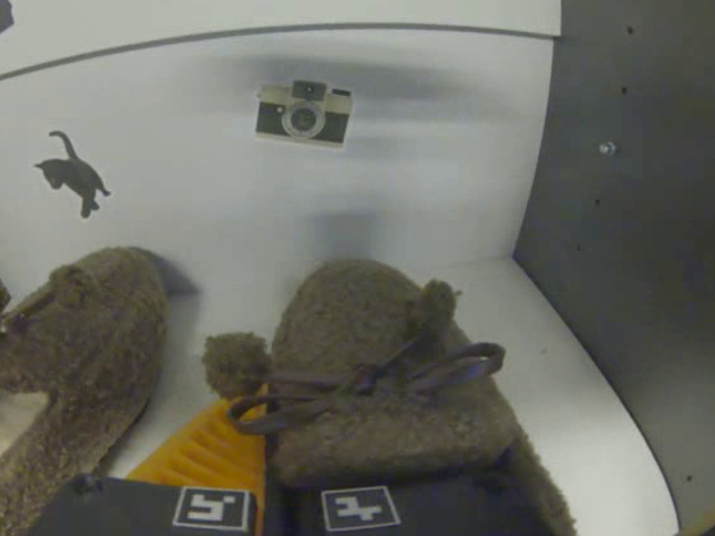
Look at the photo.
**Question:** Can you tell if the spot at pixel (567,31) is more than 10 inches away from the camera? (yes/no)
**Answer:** no

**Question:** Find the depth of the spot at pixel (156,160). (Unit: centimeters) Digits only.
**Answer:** 16.4

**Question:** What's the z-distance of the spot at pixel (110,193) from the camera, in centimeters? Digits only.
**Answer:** 16.9

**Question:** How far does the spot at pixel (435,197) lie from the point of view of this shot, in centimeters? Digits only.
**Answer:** 21.5

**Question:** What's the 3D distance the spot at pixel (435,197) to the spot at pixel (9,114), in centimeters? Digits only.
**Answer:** 22.3

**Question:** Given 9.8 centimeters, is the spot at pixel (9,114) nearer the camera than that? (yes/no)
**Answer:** no

